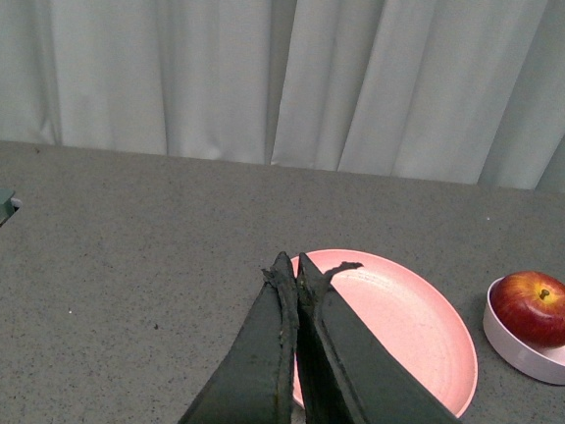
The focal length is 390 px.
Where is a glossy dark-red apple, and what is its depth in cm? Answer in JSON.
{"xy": [529, 298], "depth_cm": 39.9}
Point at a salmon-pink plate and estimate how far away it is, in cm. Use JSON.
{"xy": [415, 323], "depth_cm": 43.6}
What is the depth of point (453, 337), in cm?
41.0
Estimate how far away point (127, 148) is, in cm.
74.6
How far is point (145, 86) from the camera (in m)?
0.675
